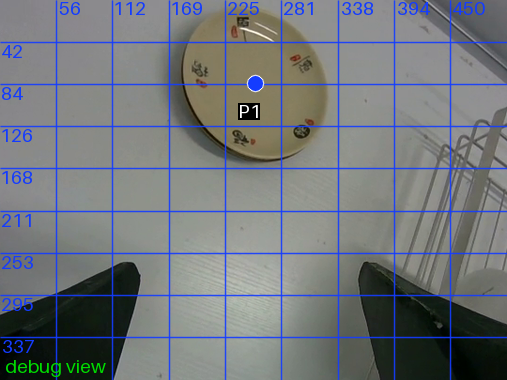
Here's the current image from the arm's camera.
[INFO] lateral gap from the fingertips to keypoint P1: Right: 0.2 cm
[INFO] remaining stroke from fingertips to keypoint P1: 26.2 cm
